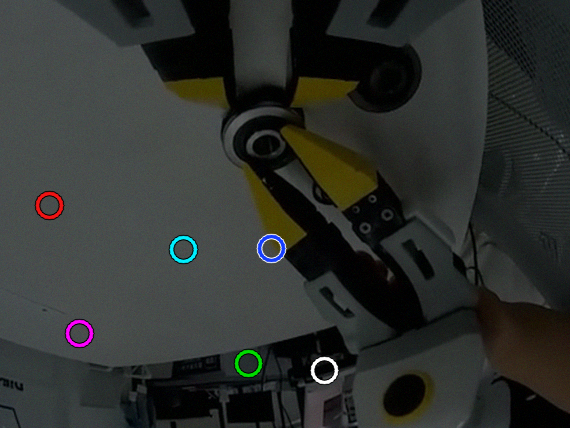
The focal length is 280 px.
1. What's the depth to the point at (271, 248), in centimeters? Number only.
25.4
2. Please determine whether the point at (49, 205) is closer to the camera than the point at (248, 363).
Yes
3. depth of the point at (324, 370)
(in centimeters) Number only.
64.1
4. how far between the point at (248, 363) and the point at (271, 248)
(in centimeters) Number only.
207.7
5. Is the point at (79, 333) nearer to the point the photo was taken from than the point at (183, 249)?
No
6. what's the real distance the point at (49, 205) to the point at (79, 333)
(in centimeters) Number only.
44.8
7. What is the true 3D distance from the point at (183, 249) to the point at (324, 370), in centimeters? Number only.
59.5
